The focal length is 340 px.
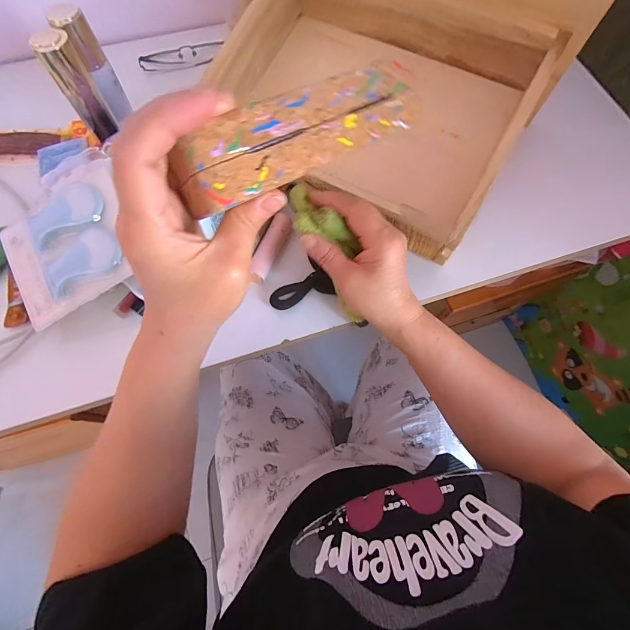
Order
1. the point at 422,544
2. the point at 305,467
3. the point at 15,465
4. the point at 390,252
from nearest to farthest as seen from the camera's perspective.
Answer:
the point at 422,544 → the point at 390,252 → the point at 305,467 → the point at 15,465

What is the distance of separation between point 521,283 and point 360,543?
561 mm

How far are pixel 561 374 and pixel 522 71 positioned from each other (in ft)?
2.757

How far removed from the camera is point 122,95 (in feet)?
1.322

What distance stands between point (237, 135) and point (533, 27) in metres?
0.349

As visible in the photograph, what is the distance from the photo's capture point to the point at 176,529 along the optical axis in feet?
0.837

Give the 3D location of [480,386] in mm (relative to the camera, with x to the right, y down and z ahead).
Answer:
(144, 62, 295)

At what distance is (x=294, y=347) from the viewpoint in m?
1.022

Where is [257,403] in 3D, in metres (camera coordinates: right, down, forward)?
(-0.094, 0.146, 0.557)

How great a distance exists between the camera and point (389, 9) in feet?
1.249

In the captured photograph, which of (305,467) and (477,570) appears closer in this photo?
(477,570)

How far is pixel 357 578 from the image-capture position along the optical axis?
0.199 metres

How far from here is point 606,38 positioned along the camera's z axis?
43.7 cm

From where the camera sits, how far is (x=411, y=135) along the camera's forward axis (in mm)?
392

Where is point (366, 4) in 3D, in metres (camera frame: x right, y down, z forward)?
(0.059, -0.357, 0.389)

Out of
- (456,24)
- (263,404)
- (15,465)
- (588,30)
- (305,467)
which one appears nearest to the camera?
(588,30)

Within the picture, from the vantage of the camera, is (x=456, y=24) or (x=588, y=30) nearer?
(x=588, y=30)

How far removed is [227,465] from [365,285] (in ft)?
1.244

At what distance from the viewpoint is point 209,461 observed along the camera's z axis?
1.955 feet

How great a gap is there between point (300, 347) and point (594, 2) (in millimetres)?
868

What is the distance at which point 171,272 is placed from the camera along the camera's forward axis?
0.177 meters

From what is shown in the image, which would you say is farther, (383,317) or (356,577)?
(383,317)

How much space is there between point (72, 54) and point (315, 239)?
0.313m
